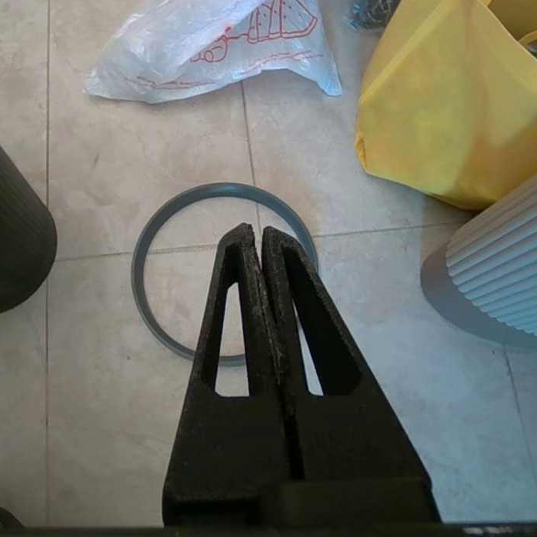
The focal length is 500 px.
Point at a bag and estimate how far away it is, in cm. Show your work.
Location: (209, 34)
Edge pixels: (106, 45), (325, 35)
Span in pixels = sqrt((325 - 106)^2 + (45 - 35)^2) = 219 px
Real span: about 31.5 cm
Distance = focal length * real span / span in pixels = 500 * 31.5 / 219 = 71.9 cm
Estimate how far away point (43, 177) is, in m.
0.726
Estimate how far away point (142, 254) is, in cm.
68.7
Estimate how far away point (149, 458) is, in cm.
62.0
